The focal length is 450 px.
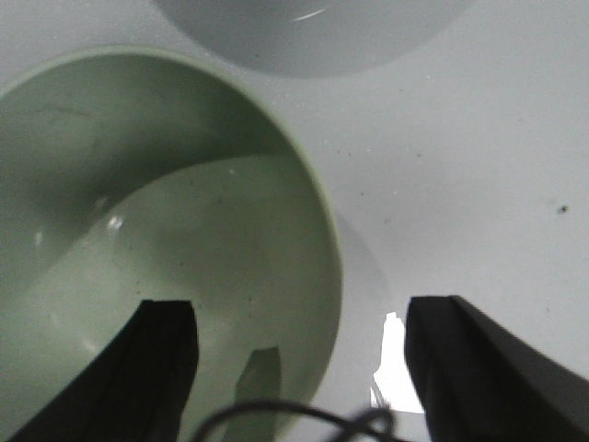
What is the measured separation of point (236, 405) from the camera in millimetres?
191

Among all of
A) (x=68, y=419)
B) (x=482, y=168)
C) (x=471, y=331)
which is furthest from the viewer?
(x=482, y=168)

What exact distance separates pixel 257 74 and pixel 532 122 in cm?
11.5

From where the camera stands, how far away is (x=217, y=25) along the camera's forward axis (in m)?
0.196

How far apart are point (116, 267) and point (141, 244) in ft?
0.050

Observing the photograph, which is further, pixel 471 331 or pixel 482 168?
pixel 482 168

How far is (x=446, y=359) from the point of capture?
0.286 feet

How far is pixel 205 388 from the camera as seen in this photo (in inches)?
7.80

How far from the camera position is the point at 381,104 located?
19.0 centimetres

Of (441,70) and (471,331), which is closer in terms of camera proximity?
(471,331)

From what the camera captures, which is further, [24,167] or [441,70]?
[441,70]

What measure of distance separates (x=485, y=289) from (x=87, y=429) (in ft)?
0.532

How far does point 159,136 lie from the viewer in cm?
18.1

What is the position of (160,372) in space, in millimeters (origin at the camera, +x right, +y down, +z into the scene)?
(-24, 30, 85)

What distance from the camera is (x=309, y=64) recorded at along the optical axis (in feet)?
0.631

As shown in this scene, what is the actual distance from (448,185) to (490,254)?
3.3 centimetres

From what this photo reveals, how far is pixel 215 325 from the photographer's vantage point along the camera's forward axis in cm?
19.8

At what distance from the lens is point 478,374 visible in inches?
3.29

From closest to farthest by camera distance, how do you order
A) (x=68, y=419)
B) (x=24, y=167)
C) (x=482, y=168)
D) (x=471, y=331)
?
(x=68, y=419) → (x=471, y=331) → (x=24, y=167) → (x=482, y=168)

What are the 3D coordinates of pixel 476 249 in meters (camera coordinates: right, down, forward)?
(0.076, 0.016, 0.188)

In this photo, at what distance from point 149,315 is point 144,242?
0.105 meters

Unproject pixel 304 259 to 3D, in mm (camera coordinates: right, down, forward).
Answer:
(5, 20, 188)

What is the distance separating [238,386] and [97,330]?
0.068 m
